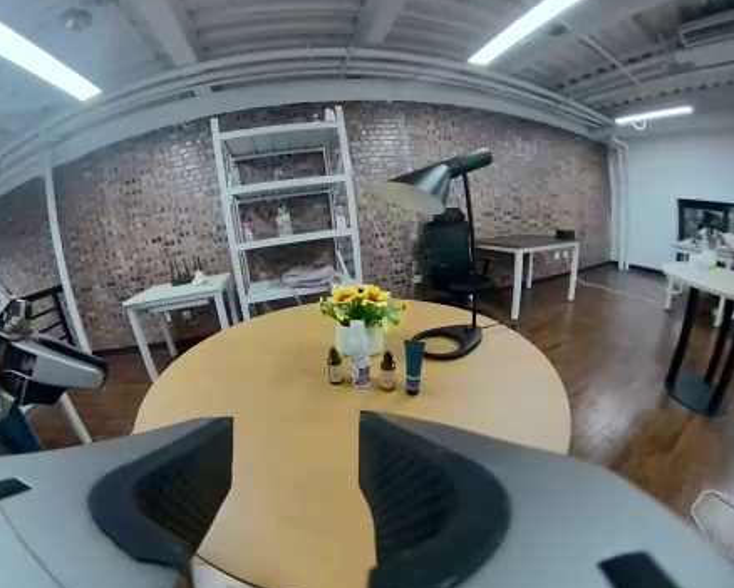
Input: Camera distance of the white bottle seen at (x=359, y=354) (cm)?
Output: roughly 49.4 centimeters
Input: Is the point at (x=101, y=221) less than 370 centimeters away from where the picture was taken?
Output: yes
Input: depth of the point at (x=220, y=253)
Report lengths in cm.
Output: roughly 223.3 centimeters
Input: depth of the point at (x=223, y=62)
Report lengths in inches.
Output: roughly 55.0 inches
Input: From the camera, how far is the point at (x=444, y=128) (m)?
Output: roughly 2.712 meters
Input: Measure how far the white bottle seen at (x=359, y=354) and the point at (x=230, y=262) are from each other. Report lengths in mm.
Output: roughly 2294 millimeters
